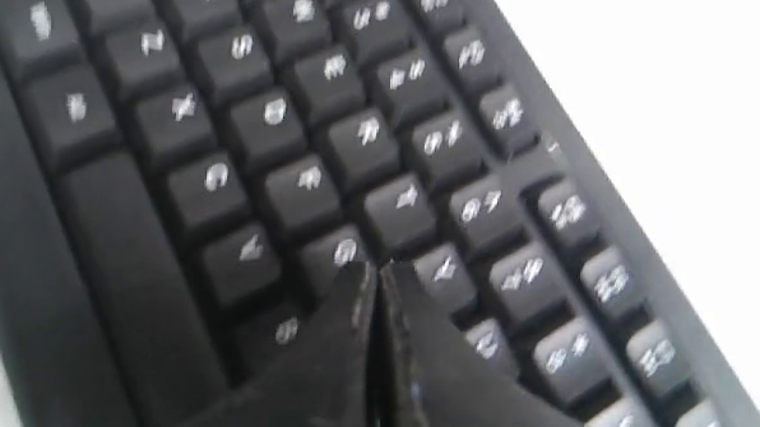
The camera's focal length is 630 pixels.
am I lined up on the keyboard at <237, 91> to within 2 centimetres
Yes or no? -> no
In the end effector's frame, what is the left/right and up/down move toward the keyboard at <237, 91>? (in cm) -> 3.3 left and 3.6 up
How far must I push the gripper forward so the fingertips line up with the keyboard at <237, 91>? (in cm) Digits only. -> 5.1
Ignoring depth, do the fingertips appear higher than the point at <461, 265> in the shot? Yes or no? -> no
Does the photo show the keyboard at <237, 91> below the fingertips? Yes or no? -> no
